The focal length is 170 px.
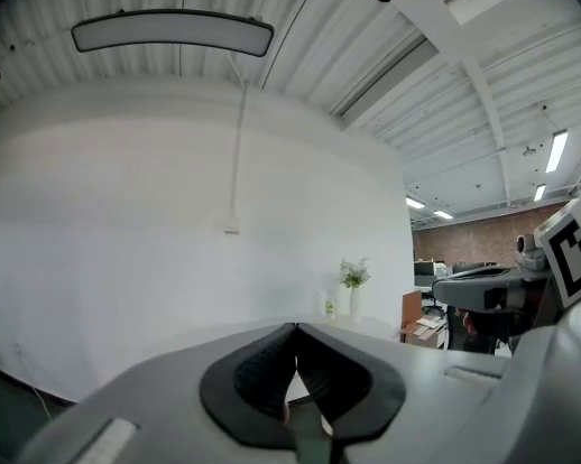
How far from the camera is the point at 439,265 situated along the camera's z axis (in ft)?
10.015

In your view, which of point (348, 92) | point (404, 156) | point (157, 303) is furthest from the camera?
point (404, 156)

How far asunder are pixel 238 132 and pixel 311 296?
128.0cm

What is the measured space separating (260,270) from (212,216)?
43.4cm

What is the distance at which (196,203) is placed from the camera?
93.1 cm

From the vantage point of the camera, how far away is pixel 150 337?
68.4cm

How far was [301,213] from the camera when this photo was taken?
119.8 centimetres

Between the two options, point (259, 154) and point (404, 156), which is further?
point (404, 156)

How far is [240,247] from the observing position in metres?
0.990

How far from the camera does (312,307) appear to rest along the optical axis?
3.620 feet

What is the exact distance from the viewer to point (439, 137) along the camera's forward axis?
1.641 metres

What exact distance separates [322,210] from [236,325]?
0.995 meters

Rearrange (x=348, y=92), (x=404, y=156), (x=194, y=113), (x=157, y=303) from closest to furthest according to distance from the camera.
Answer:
1. (x=157, y=303)
2. (x=194, y=113)
3. (x=348, y=92)
4. (x=404, y=156)

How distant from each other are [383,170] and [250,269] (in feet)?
5.802

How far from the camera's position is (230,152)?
1068 millimetres

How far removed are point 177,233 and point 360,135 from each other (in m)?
1.994

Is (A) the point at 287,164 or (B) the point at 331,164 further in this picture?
(B) the point at 331,164

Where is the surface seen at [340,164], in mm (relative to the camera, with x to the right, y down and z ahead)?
(450, -623, 1462)

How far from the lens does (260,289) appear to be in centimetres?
98.9

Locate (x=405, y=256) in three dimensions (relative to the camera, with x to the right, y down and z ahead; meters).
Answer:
(1.288, 0.256, 1.661)

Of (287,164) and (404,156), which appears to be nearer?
(287,164)

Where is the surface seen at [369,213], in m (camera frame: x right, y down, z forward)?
(0.742, -0.181, 1.504)

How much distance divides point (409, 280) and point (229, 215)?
6.454 feet
